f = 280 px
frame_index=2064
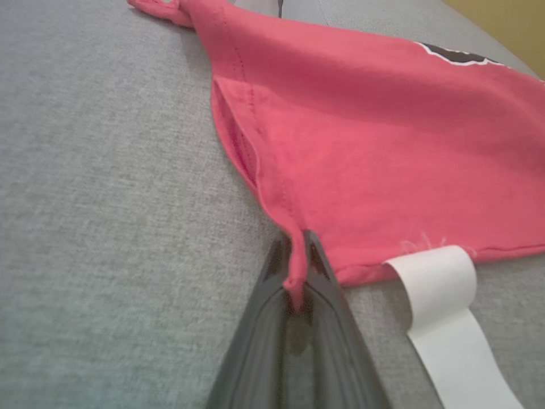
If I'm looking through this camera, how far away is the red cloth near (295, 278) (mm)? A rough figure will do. 78 mm.
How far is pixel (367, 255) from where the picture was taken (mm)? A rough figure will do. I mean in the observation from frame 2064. 98 mm.
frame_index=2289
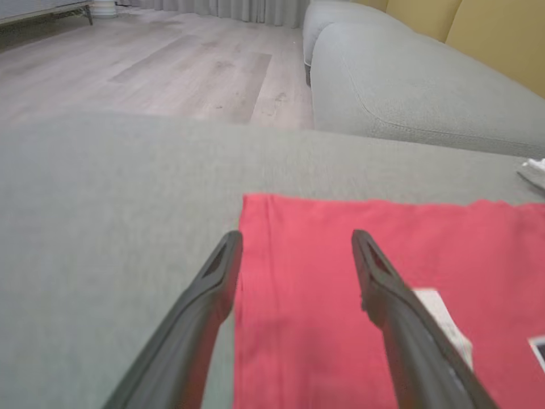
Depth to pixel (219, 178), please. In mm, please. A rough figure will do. 224 mm.
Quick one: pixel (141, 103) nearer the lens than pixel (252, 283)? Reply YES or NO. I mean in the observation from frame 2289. NO.
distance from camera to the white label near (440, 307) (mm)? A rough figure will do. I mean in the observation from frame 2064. 86 mm.
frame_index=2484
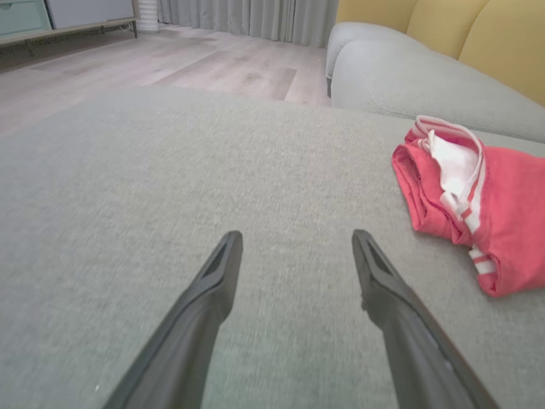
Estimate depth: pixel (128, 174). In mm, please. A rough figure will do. 223 mm.
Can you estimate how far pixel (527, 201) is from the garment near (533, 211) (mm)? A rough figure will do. 9 mm.
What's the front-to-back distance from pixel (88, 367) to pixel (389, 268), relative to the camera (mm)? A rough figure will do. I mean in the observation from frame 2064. 28 mm.
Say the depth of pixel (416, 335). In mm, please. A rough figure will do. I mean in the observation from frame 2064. 86 mm.
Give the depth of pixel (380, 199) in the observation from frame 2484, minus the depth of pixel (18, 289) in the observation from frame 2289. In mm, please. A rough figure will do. 66 mm.
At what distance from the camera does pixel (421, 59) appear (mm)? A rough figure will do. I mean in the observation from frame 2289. 697 mm.
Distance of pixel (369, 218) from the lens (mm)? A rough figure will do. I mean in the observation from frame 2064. 108 mm.
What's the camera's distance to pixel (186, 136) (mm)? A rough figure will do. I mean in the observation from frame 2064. 121 mm.
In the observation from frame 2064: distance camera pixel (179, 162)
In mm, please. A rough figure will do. 111 mm.
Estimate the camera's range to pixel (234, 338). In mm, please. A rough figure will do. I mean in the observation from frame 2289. 126 mm.
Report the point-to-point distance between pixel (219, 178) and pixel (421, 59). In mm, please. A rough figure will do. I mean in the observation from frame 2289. 731 mm.
